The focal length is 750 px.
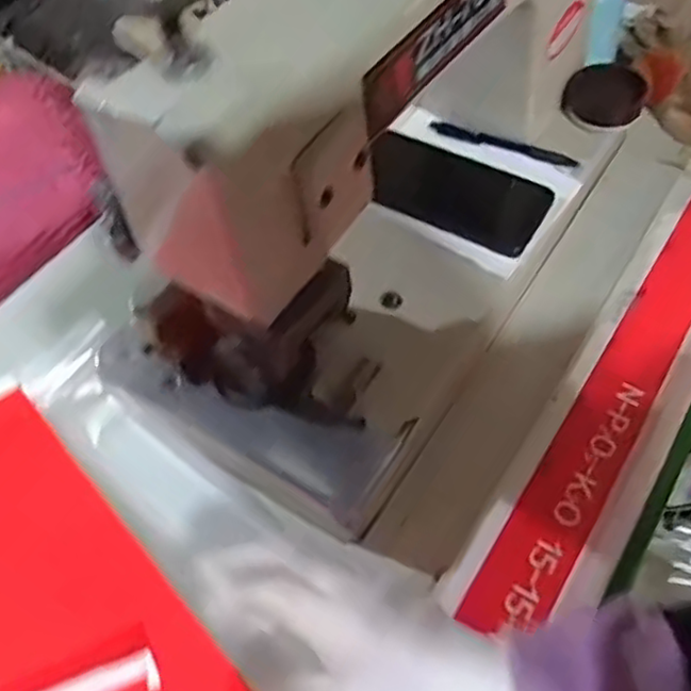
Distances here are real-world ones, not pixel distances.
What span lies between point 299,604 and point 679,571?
0.945 meters

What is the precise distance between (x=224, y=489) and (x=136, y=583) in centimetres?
8.2

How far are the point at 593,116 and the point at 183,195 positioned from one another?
41.9cm

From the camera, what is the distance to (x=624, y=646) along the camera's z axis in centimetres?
34.6

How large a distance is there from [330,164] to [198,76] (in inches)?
3.10

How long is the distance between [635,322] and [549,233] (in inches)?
3.85

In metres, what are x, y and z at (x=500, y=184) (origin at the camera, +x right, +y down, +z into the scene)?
(0.126, -0.131, 0.602)

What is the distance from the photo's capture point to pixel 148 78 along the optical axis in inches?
13.35

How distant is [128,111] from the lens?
0.335m

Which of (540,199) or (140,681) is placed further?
(540,199)

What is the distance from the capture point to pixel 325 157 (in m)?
0.383

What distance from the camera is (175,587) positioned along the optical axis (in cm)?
48.8

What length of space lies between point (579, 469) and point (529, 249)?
0.541ft

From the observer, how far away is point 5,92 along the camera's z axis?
3.639 ft

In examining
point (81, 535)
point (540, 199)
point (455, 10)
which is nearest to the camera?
point (455, 10)

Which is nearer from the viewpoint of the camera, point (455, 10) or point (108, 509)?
point (455, 10)

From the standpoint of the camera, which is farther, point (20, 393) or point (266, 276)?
point (20, 393)

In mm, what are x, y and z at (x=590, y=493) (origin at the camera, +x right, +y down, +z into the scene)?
(168, 101, 513)

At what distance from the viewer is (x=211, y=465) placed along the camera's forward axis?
0.539 meters

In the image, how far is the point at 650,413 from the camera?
537 millimetres

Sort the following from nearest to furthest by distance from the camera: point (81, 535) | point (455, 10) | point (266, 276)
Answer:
point (266, 276), point (455, 10), point (81, 535)

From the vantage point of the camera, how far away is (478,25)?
1.546ft

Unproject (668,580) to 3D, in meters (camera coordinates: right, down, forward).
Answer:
(0.481, 0.351, 1.115)
